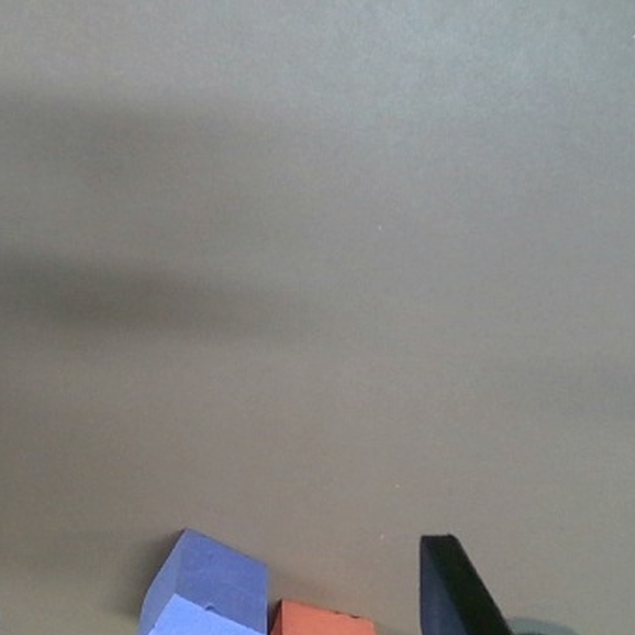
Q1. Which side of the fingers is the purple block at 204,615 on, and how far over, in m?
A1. 0.016 m left

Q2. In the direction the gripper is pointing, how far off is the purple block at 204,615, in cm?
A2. ~21.8 cm

